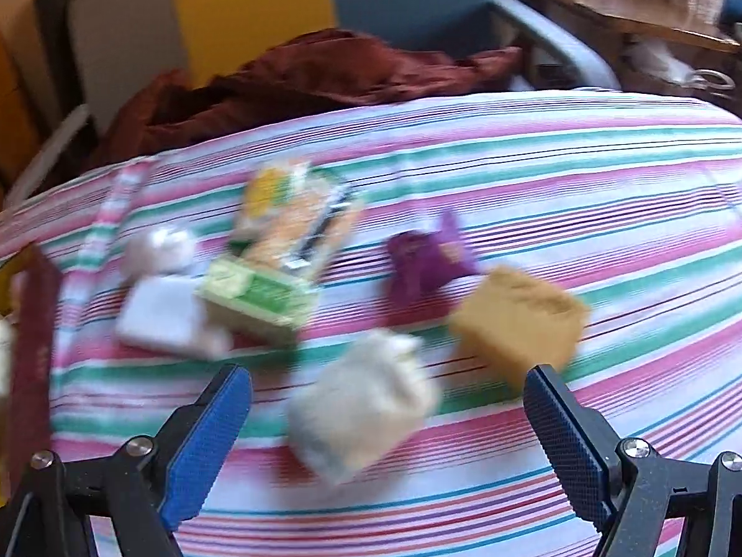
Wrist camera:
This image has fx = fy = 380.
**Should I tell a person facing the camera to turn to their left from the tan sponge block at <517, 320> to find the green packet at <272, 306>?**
no

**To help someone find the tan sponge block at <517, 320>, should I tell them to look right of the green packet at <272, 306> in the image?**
yes

